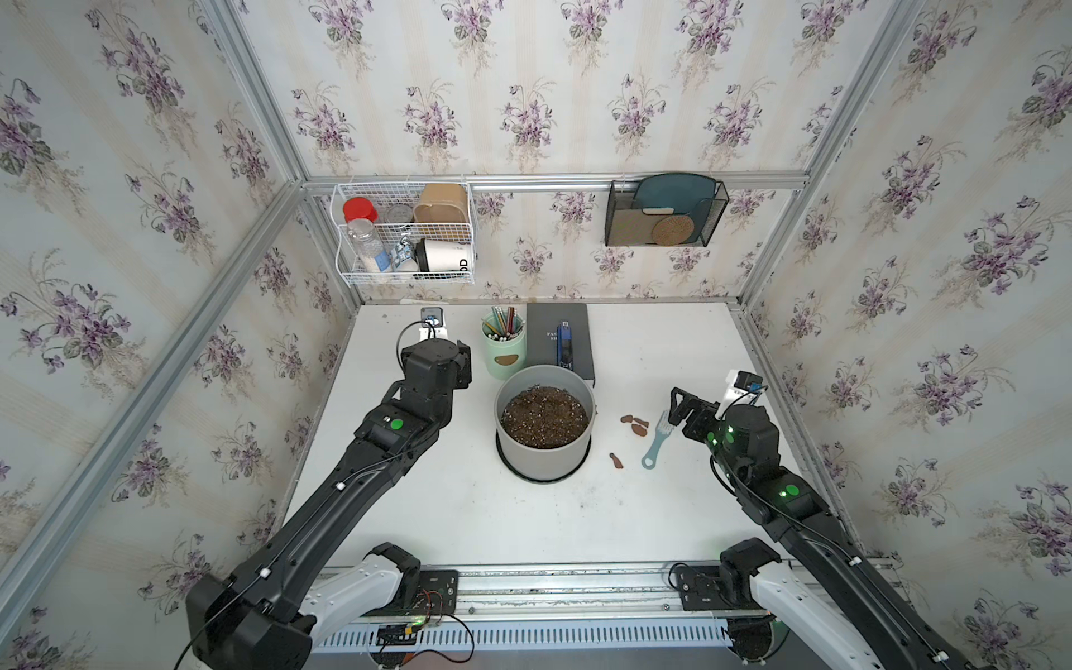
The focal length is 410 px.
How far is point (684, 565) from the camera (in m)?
0.74
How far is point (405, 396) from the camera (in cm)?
54.8
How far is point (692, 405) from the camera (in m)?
0.70
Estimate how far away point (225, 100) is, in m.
0.75
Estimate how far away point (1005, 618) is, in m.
0.61
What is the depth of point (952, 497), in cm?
69.1
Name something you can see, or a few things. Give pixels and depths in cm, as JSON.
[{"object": "teal plate", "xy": [689, 194], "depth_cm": 95.0}, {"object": "round cork coaster", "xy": [669, 231], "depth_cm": 99.2}, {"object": "clear plastic bottle", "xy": [367, 250], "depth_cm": 92.2}, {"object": "white cylindrical cup", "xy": [431, 256], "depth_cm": 94.1}, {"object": "red lidded jar", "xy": [357, 207], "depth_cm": 93.2}]
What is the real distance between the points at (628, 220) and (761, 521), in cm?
67.6
